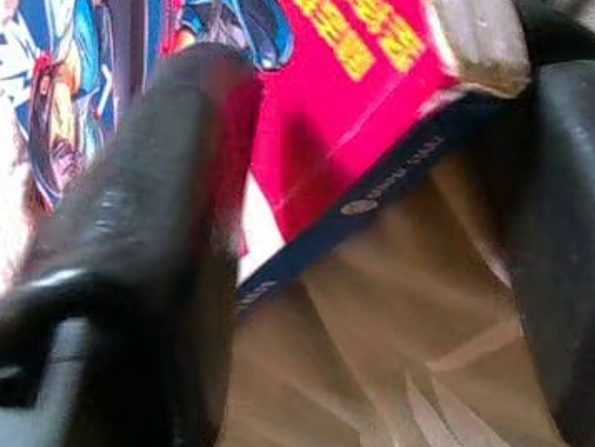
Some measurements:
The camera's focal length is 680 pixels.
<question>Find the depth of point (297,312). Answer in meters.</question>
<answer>roughly 0.146 m</answer>
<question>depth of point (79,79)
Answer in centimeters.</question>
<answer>roughly 21.3 cm</answer>
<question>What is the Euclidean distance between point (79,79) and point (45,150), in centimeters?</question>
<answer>roughly 5.7 cm</answer>
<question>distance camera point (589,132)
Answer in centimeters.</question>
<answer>roughly 6.5 cm</answer>
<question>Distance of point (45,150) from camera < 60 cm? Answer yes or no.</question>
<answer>yes</answer>
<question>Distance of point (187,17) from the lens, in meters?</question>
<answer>roughly 0.136 m</answer>
